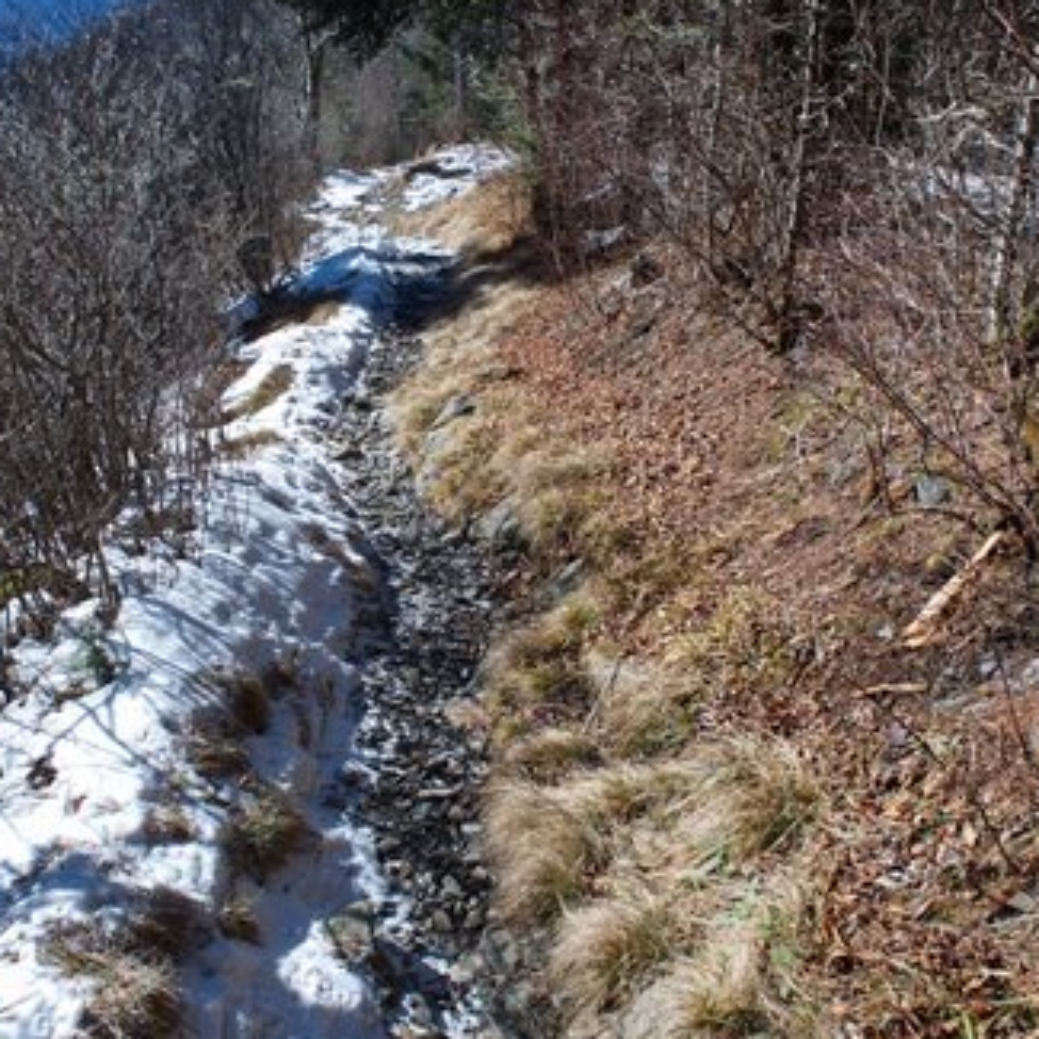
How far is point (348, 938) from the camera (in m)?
3.618
